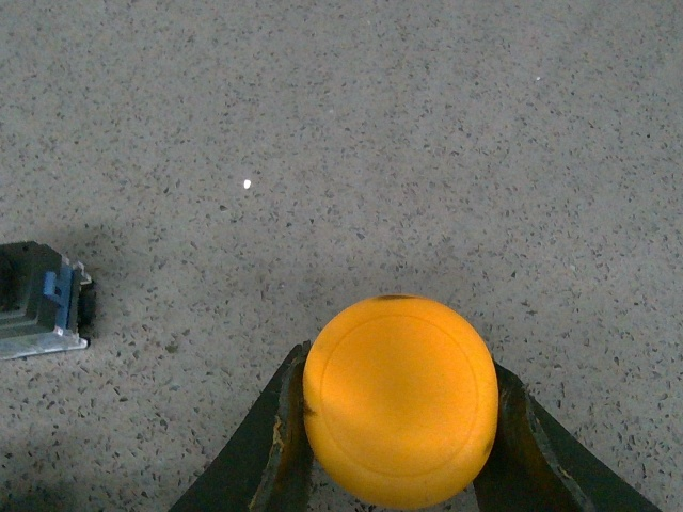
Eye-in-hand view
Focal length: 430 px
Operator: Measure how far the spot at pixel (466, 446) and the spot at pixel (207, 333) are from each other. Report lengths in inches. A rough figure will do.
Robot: 5 inches
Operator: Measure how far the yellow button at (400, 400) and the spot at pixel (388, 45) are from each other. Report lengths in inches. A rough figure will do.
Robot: 9 inches
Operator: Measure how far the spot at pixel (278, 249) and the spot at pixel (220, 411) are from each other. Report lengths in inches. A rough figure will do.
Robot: 3 inches
